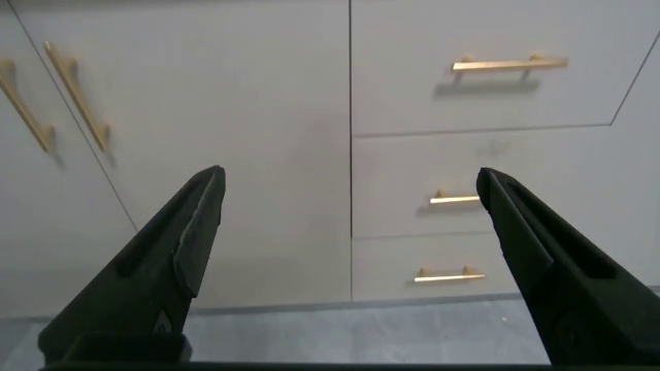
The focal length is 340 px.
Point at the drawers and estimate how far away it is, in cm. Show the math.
Pixel: (495, 123)
Edge pixels: (353, 68), (638, 68)
Size in the image = 638 − 353 = 285 px
Physical size ≈ 38.0 cm
Depth = focal length × physical size ÷ size in the image = 340 × 38.0 ÷ 285 = 45.3 cm
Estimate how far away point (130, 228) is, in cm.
60.2
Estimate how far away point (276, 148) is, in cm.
49.8
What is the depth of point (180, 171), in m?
0.522
